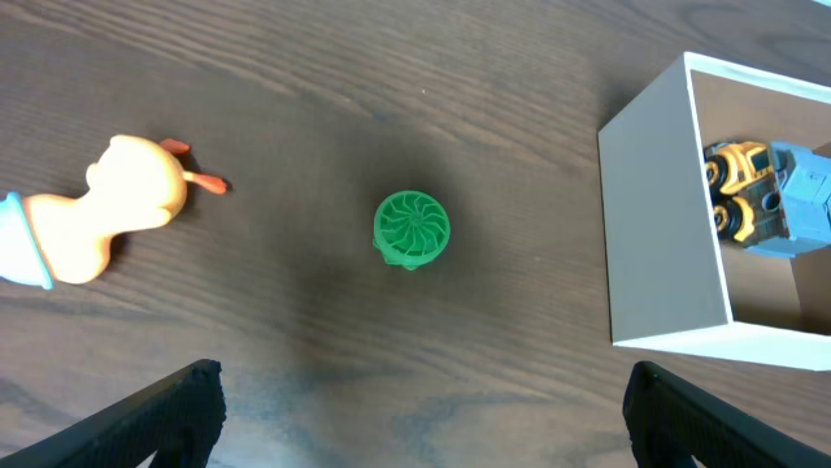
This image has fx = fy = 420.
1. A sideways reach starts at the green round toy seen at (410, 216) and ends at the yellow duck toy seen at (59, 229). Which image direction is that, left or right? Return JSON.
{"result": "left"}
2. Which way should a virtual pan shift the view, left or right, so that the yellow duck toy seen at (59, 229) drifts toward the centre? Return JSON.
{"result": "left"}
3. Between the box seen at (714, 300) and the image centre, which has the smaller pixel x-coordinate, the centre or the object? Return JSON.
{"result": "the centre"}
